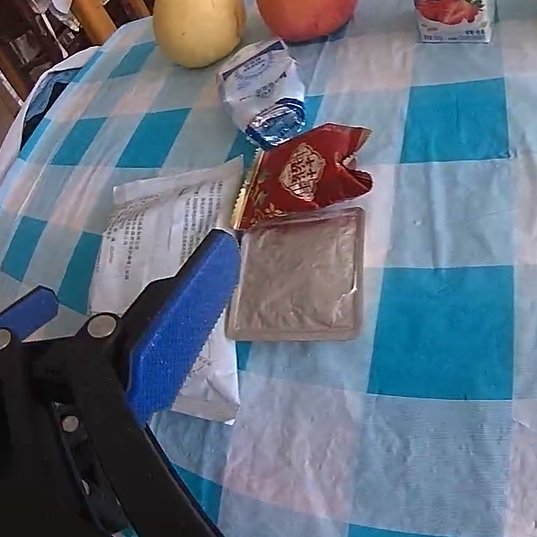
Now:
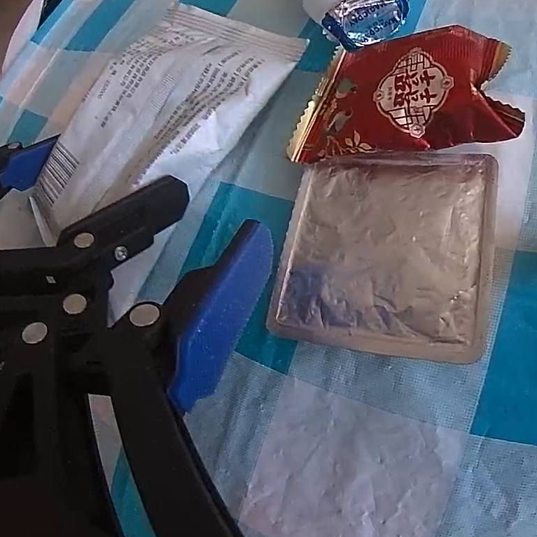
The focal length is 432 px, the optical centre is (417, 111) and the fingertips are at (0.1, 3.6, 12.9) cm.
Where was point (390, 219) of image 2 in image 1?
[298, 256]
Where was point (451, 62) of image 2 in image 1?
[323, 149]
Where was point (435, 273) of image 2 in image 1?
[327, 285]
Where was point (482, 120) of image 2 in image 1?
[346, 184]
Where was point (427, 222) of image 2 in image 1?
[321, 254]
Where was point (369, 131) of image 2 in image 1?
[279, 201]
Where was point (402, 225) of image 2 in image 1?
[306, 258]
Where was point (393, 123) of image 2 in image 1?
[292, 194]
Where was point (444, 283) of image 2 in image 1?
[333, 291]
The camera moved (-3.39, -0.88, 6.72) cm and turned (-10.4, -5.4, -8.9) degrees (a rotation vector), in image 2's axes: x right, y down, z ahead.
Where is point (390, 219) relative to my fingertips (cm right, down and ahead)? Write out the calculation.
In image 1: (298, 256)
Lens distortion: too large to triangulate
Estimated depth: about 12.4 cm
Right of the camera = (x - centre x) * depth / focal length = (390 - 417) * 12.4 / 432 = -0.8 cm
Down from the camera = (y - centre y) * depth / focal length = (219 - 111) * 12.4 / 432 = 3.1 cm
Offset = (right, down, depth) - fingertips = (-0.8, 3.1, 12.4) - (0.1, 3.6, 12.9) = (-0.9, -0.5, -0.5) cm
Would the fingertips close on that exact spot? yes
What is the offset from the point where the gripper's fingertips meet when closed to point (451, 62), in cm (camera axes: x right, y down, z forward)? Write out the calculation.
In image 1: (323, 149)
Lens distortion: small
With the camera's turn undone = (323, 149) rotated by (10.4, 5.4, 8.9) degrees = (366, 59)
Disparity in x = 366 - 451 = -85 px
Pixels from centre = 366 - 417 = -51 px
Depth = (focal length * move right - pixels from centre * move ahead) / disparity = (432 * (-3.39) - (-51) * 6.72) / (-85) = (-1464.48 - (-342.72)) / (-85) = -1121.76 / (-85) = 13.2 cm
Right of the camera = (x - centre x) * depth / focal length = (451 - 417) * 13.2 / 432 = 1.0 cm
Down from the camera = (y - centre y) * depth / focal length = (62 - 111) * 13.2 / 432 = -1.5 cm
Offset = (right, down, depth) - fingertips = (1.0, -1.5, 13.2) - (0.1, 3.6, 12.9) = (0.9, -5.1, 0.3) cm
Would the fingertips close on that exact spot? no
